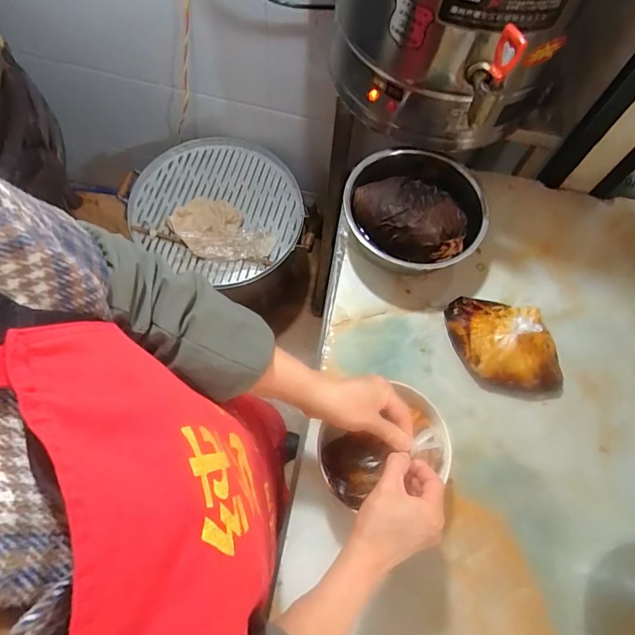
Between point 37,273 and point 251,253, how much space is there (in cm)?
91.3

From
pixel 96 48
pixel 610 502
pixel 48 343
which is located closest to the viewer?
pixel 48 343

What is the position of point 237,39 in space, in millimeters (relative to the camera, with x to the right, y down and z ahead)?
(-178, -616, 975)

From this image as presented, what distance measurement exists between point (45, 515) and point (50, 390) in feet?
0.164

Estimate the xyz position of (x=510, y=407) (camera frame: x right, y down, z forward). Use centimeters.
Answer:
(26.7, 12.4, 60.7)

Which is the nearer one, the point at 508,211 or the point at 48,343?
the point at 48,343

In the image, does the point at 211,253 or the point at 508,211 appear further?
the point at 211,253

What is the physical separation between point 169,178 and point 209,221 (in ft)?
0.671

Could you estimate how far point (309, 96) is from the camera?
1070 mm

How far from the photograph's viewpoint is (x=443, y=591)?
52.4 cm

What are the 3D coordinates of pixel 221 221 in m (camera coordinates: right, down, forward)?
(-0.252, -0.250, 1.151)

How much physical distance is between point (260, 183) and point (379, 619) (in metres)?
1.048

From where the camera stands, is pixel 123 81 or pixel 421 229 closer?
pixel 421 229

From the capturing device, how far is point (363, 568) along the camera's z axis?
39.1cm

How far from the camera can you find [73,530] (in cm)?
16.2

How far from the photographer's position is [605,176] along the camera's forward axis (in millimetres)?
717

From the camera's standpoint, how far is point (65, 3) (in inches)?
39.63

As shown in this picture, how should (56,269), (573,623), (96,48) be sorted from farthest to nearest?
(96,48)
(573,623)
(56,269)

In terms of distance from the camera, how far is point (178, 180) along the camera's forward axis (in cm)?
122.5

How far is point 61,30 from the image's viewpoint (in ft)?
3.540

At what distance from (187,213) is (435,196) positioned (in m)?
0.717

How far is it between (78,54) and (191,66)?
306 mm

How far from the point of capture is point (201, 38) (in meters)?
0.999
